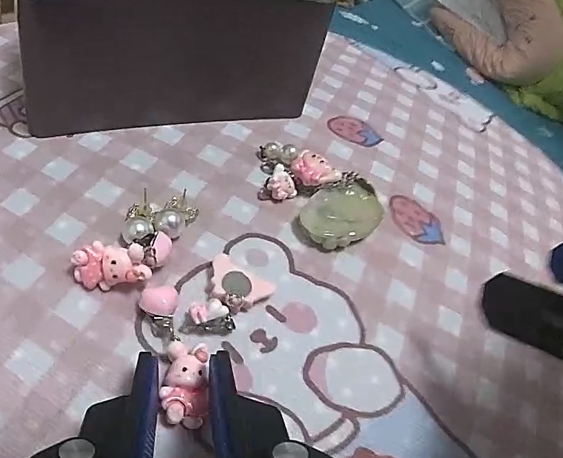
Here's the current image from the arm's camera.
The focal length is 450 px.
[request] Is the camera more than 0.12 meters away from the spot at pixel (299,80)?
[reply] Yes
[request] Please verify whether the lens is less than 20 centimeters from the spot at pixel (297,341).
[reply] Yes
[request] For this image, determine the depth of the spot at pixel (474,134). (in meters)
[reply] Around 0.302 meters
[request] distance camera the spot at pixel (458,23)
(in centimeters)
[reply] Around 135.2 centimeters
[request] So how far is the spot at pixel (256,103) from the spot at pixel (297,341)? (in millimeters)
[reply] Around 126 millimeters
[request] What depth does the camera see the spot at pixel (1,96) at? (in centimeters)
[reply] Around 19.5 centimeters
